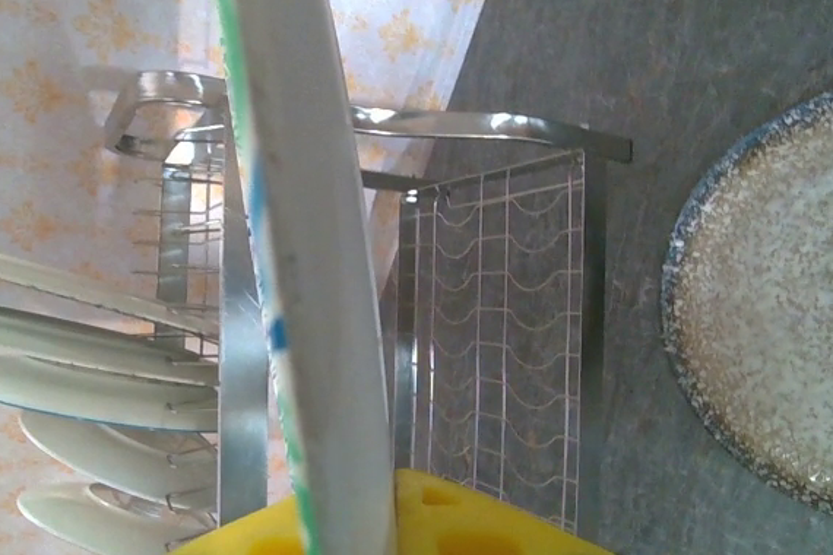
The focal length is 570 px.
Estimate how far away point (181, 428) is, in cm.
34.6
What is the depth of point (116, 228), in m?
0.644
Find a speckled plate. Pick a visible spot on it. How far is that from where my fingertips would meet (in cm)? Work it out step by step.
Where the fingertips would meet: pixel (385, 499), depth ≈ 9.3 cm
Speckled plate: pixel (754, 259), depth ≈ 41.1 cm
Ahead = object depth - fingertip depth = 41.1 - 9.3 = 31.8 cm
Right of the fingertips ≈ 26.9 cm
Down from the fingertips ≈ -5.3 cm
Total distance = √(ahead² + right² + down²) = √(31.8² + 26.9² + (-5.3)²) = 42.0 cm
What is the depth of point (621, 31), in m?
0.525
